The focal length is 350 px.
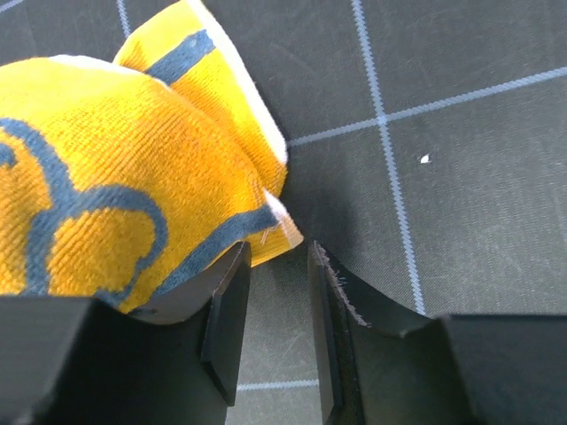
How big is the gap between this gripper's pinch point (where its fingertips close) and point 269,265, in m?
0.010

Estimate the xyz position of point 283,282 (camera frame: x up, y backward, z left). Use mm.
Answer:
(-31, -155, 1)

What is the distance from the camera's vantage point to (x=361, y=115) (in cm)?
14.0

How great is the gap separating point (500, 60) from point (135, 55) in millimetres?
144

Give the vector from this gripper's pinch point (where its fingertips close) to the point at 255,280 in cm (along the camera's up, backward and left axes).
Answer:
(-1.3, -0.9, 1.1)

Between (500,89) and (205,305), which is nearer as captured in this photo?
(205,305)

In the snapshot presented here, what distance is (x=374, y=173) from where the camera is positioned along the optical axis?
0.462ft

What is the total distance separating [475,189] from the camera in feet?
0.433

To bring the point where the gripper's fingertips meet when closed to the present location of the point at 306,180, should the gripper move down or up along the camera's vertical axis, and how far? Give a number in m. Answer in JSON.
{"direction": "up", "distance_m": 0.032}

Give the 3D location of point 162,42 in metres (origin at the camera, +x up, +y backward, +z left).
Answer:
(0.071, -0.144, 0.051)

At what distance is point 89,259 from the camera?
0.091 metres

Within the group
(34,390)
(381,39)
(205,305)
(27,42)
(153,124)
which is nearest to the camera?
(34,390)

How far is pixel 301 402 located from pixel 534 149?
14.3cm

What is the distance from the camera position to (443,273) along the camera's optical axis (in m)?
0.138

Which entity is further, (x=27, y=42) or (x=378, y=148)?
(x=27, y=42)

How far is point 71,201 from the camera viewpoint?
0.091m

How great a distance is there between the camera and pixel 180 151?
11.8 centimetres

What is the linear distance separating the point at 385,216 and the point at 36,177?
11.8cm

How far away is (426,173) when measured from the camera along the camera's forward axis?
13.6 cm

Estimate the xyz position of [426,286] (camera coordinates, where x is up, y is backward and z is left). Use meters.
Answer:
(-0.030, -0.140, -0.057)

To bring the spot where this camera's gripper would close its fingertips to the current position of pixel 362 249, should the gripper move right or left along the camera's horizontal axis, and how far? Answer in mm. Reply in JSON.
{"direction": "right", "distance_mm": 35}

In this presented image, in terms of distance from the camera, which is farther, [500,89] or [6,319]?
[500,89]

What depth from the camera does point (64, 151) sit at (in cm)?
9.4

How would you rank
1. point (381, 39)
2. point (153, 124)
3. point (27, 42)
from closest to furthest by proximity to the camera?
point (153, 124) < point (381, 39) < point (27, 42)

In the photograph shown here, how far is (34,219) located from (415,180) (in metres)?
0.126

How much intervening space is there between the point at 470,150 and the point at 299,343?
4.25 inches

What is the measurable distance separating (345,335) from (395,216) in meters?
0.083
